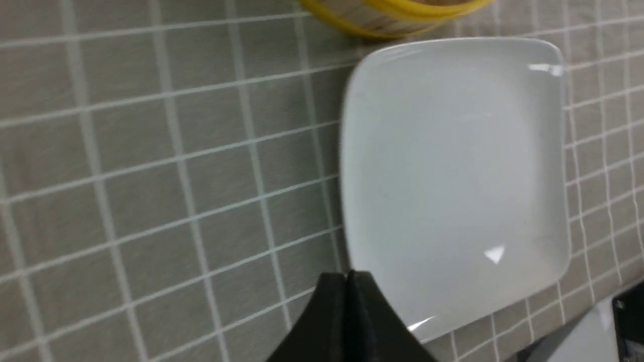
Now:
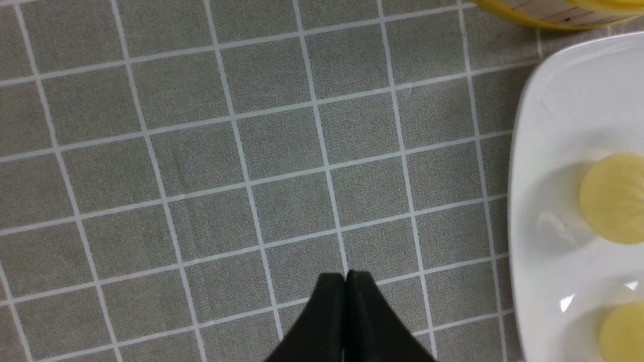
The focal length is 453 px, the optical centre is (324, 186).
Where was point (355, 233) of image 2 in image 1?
[210, 219]
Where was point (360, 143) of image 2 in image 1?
[211, 133]
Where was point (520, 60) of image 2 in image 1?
[345, 61]
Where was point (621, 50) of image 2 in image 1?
[419, 56]
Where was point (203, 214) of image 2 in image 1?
[47, 210]
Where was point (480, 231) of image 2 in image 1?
[321, 208]
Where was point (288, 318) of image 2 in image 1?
[147, 307]
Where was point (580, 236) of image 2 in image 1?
[398, 206]
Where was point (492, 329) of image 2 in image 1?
hidden
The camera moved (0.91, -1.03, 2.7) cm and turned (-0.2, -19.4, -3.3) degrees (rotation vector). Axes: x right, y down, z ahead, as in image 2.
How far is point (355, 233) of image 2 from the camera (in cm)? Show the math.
In image 1: (210, 219)
Lens distortion: small
Without the rotation = (210, 219) rotated by (0.2, 19.4, 3.3) degrees = (364, 214)
Shift in y = 214 − 233 = -19 px
Pixels from centre = 214 − 186 = 28 px
Depth = (focal length × move down − pixels from centre × move ahead) / shift = (453 × (-1.03) − 28 × 2.7) / (-19) = (-466.59 − 75.6) / (-19) = -542.19 / (-19) = 28.5 cm
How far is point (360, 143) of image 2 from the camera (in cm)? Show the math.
In image 1: (211, 133)
Lens distortion: small
Without the rotation = (211, 133) rotated by (0.2, 19.4, 3.3) degrees = (370, 131)
Shift in y = 131 − 143 = -12 px
Pixels from centre = 131 − 186 = -55 px
Depth = (focal length × move down − pixels from centre × move ahead) / shift = (453 × (-1.03) − (-55) × 2.7) / (-12) = (-466.59 − (-148.5)) / (-12) = -318.09 / (-12) = 26.5 cm
